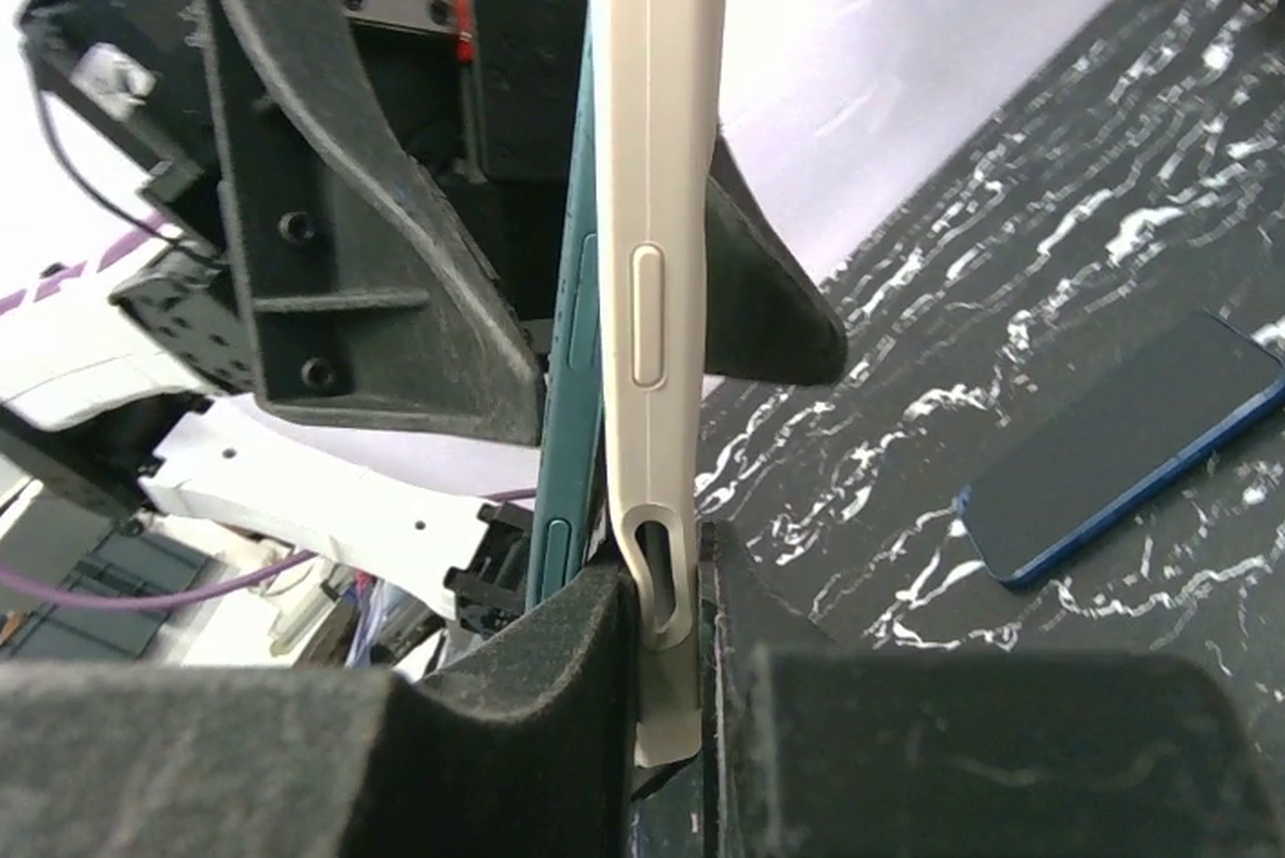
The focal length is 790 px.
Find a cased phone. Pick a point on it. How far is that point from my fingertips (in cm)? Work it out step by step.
Where the fingertips would meet: pixel (672, 536), depth ≈ 14.9 cm
Cased phone: pixel (1195, 389), depth ≈ 33.5 cm
Ahead = object depth − fingertip depth = 33.5 − 14.9 = 18.6 cm
Right of the fingertips ≈ 21.5 cm
Down from the fingertips ≈ -4.1 cm
Total distance = √(ahead² + right² + down²) = √(18.6² + 21.5² + (-4.1)²) = 28.7 cm
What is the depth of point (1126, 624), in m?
0.307
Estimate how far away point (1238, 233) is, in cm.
37.8
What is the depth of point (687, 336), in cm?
9.6
